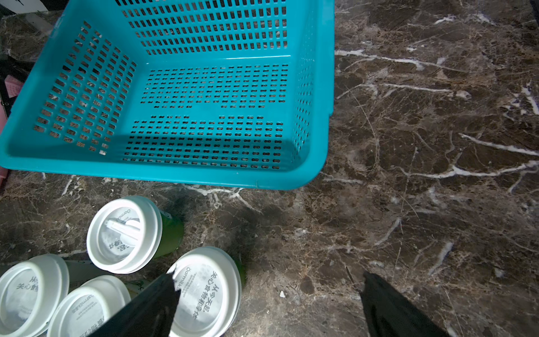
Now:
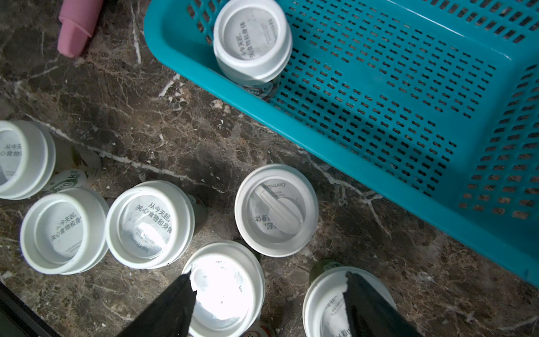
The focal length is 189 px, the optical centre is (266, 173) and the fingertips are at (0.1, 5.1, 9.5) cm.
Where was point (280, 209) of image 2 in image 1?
[128, 230]
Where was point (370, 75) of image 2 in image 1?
[208, 107]
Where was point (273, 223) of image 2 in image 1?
[125, 244]
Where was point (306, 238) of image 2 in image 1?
[153, 243]
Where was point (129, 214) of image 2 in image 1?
[11, 296]
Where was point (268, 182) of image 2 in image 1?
[116, 215]
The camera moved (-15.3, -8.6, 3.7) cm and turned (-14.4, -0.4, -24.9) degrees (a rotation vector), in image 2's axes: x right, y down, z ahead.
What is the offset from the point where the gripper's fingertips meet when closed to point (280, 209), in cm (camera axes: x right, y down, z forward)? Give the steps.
In image 1: (128, 230)
Lens distortion: small
Without the rotation = (128, 230) rotated by (14.4, 0.4, 24.9) degrees = (130, 121)
Shift in x = 130 - 280 = -150 px
Pixels from centre = 130 - 266 = -136 px
Depth = (focal length * move right - pixels from centre * move ahead) / shift = (189 * (-15.3) - (-136) * 3.7) / (-150) = (-2891.7 - (-503.2)) / (-150) = -2388.5 / (-150) = 15.9 cm
Right of the camera = (x - centre x) * depth / focal length = (280 - 266) * 15.9 / 189 = 1.2 cm
Down from the camera = (y - centre y) * depth / focal length = (209 - 173) * 15.9 / 189 = 3.0 cm
Offset = (right, down, depth) - fingertips = (1.2, 3.0, 15.9) - (0.1, 5.1, 9.5) = (1.1, -2.1, 6.4) cm
Between the fingers? no
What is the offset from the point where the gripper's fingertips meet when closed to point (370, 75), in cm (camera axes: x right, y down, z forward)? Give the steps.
In image 1: (208, 107)
Lens distortion: small
Without the rotation = (208, 107) rotated by (14.4, 0.4, 24.9) degrees = (250, 27)
Shift in x = 250 - 370 = -120 px
Pixels from centre = 250 - 266 = -16 px
Depth = (focal length * move right - pixels from centre * move ahead) / shift = (189 * (-15.3) - (-16) * 3.7) / (-120) = (-2891.7 - (-59.2)) / (-120) = -2832.5 / (-120) = 23.6 cm
Right of the camera: about 13.0 cm
Down from the camera: about -11.4 cm
Offset = (right, down, depth) - fingertips = (13.0, -11.4, 23.6) - (0.1, 5.1, 9.5) = (12.9, -16.5, 14.1) cm
Between the fingers? no
